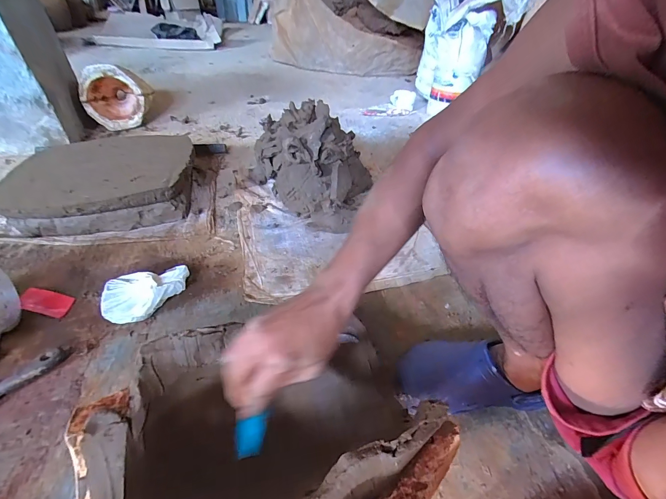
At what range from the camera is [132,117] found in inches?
46.86

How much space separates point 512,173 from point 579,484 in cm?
49.4

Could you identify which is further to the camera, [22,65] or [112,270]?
[22,65]

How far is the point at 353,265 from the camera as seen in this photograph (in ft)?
1.149

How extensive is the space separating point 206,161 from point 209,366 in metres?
0.783

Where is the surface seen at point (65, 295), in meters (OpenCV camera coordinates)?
(-0.506, 0.086, 0.610)

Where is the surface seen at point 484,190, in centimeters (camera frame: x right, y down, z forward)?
(8.3, -3.2, 17.7)

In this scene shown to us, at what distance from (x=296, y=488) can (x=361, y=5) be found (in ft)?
6.853

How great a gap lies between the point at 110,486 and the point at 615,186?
1.473 feet

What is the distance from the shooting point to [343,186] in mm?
749

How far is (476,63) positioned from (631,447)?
57.36 inches

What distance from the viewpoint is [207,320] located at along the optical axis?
0.584 metres

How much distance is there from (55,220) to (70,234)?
40mm

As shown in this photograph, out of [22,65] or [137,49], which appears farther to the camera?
[137,49]

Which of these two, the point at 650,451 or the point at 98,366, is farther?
the point at 98,366

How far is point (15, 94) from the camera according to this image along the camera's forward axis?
935mm

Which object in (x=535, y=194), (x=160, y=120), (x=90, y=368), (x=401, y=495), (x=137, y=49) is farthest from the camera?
(x=137, y=49)

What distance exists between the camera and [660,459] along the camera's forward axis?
24.4 centimetres

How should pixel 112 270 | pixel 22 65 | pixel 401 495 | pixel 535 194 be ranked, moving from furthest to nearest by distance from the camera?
1. pixel 22 65
2. pixel 112 270
3. pixel 401 495
4. pixel 535 194

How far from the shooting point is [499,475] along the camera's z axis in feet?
1.392

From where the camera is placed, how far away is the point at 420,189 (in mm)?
368

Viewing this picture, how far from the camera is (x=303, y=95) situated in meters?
1.890

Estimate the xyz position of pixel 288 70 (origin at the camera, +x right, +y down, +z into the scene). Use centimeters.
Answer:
(-26.4, -106.3, 191.5)
